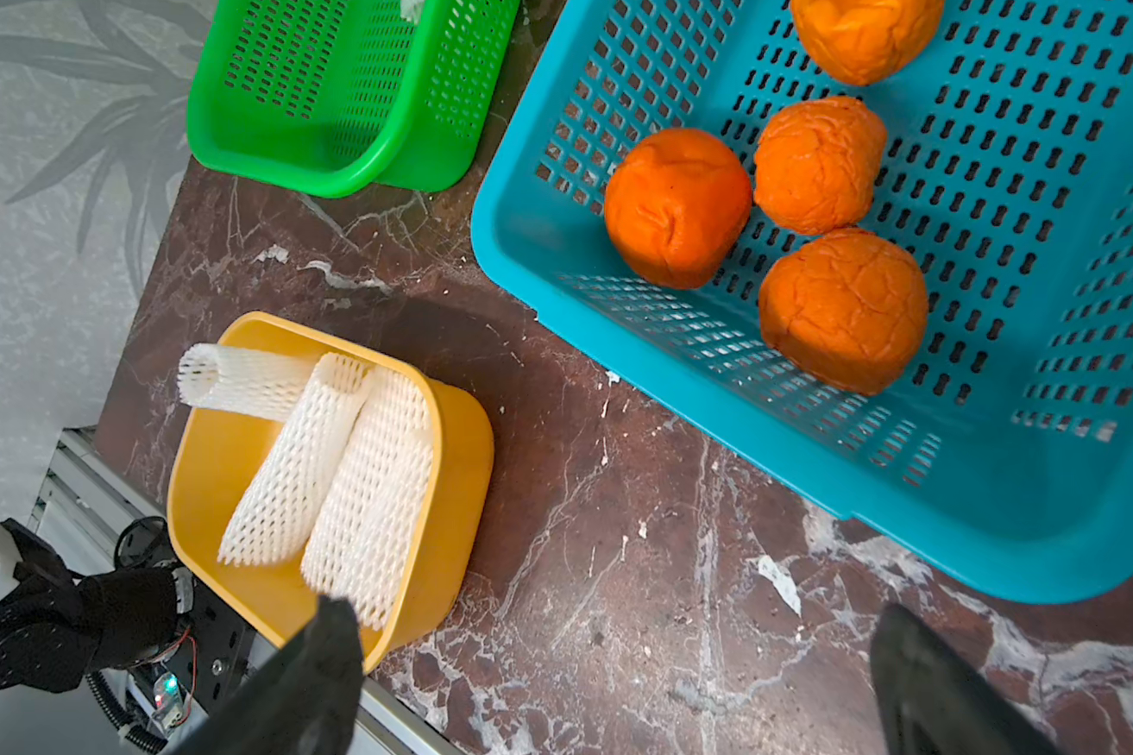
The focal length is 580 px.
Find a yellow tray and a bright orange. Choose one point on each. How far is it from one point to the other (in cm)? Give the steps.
Yellow tray: pixel (222, 447), depth ≈ 43.7 cm
Bright orange: pixel (844, 296), depth ≈ 23.0 cm
Gap across the image ≈ 39.7 cm
Depth gap = 43.7 - 23.0 = 20.7 cm
Distance = √(gap across the image² + depth gap²) = √(39.7² + 20.7²) = 44.8 cm
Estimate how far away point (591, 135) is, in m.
0.30
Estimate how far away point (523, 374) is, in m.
0.37
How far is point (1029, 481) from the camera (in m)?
0.19
